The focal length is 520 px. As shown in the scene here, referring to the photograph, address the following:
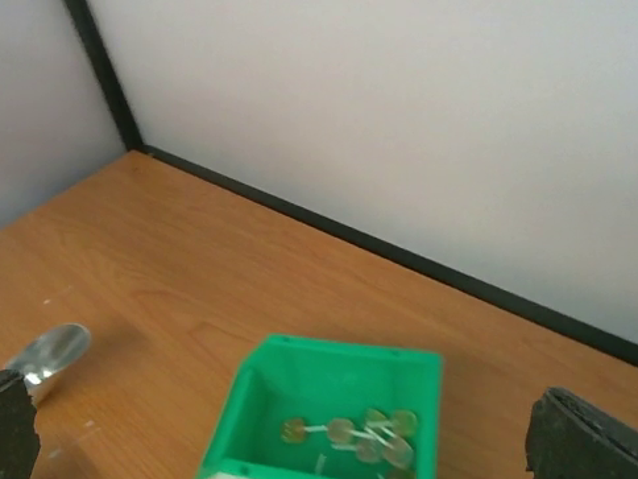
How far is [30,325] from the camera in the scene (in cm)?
59.4

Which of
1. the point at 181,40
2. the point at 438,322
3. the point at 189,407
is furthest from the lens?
the point at 181,40

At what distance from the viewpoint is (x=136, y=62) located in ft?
2.579

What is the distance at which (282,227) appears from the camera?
669 mm

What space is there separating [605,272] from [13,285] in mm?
679

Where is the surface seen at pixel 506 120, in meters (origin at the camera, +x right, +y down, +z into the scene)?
(0.157, -0.100, 0.443)

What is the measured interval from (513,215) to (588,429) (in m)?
0.443

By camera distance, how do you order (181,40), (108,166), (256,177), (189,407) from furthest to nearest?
(108,166)
(256,177)
(181,40)
(189,407)

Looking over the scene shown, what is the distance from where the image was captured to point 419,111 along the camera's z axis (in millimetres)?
495

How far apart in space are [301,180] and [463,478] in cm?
40.4

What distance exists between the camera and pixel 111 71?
843mm

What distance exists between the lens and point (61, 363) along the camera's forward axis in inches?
18.81

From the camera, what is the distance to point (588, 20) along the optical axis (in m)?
0.358

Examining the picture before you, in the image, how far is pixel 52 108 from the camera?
80.9 centimetres

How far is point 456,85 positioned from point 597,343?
0.889 feet

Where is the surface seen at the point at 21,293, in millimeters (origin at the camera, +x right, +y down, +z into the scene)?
(-384, 70, 639)

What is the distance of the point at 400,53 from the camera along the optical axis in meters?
0.470

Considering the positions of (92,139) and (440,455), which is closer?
(440,455)

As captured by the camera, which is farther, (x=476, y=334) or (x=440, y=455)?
(x=476, y=334)

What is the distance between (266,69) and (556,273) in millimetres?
380

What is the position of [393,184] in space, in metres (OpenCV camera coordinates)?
(0.081, -0.061, 0.576)

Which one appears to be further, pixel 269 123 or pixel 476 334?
pixel 269 123

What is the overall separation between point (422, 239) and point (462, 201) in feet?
0.279
